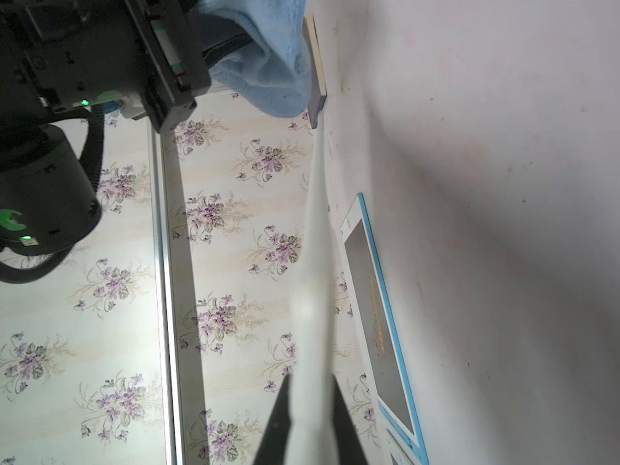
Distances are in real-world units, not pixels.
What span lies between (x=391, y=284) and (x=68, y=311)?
0.730 meters

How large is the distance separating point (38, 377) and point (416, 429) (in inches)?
30.15

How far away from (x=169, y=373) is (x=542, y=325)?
0.662 meters

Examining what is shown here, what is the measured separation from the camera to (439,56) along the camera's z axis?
0.165 meters

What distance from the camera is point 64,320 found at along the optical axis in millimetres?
696

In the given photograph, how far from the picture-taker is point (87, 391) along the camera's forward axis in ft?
2.192

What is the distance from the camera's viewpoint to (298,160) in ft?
2.574

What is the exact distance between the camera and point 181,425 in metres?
0.635

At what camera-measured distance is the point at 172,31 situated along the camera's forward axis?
175 millimetres

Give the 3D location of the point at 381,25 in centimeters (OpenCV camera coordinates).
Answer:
(5.6, -15.2, 23.2)

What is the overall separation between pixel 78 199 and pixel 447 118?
0.225 meters

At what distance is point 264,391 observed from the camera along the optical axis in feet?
2.210

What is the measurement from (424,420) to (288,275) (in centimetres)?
44.9

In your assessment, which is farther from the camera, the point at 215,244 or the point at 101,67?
the point at 215,244

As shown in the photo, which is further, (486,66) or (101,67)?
(101,67)

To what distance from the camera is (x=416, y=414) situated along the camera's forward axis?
33.2cm

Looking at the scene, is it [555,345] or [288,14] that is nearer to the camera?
[555,345]

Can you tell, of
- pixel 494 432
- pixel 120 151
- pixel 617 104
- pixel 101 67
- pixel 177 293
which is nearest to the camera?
pixel 617 104

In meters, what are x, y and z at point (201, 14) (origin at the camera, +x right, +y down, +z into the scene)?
(-0.071, -0.134, 0.193)

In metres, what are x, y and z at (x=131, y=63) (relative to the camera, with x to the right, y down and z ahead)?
(-0.104, -0.093, 0.175)

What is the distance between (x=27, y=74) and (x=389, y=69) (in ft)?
0.731

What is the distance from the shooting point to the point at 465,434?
22.8cm

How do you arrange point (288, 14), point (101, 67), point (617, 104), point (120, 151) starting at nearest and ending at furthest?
point (617, 104)
point (101, 67)
point (288, 14)
point (120, 151)
